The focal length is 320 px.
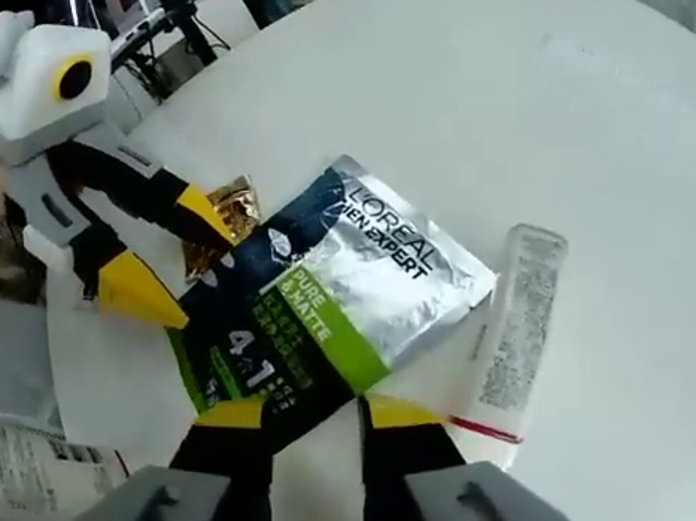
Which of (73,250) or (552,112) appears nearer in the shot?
(73,250)

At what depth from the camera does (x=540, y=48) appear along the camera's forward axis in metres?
0.209

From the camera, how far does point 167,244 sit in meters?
0.209

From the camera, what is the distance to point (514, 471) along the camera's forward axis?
0.301ft

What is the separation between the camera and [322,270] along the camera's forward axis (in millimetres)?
159

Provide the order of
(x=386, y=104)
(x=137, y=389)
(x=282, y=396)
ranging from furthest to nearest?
(x=386, y=104) → (x=137, y=389) → (x=282, y=396)

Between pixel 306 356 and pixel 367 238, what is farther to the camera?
pixel 367 238

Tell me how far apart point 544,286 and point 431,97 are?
168 millimetres

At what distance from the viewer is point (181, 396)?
145 millimetres

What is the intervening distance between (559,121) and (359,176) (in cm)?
14.8

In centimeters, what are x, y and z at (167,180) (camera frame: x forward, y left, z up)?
(16.2, 10.7, 4.8)

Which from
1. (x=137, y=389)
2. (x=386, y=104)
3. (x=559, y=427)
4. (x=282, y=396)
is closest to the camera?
(x=559, y=427)

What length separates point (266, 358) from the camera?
5.65 inches

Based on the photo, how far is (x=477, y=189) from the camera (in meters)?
0.158

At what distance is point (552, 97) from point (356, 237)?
0.615 ft

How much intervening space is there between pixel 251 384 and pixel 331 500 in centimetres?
6.8

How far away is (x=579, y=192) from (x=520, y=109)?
7.8 centimetres

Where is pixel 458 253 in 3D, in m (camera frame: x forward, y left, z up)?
(0.144, -0.053, 0.003)

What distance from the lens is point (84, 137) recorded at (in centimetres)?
12.8

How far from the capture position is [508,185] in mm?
154

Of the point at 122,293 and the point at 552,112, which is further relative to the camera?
the point at 552,112

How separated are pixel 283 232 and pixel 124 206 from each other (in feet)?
0.368

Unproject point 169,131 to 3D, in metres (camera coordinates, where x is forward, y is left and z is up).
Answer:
(0.313, 0.214, 0.158)
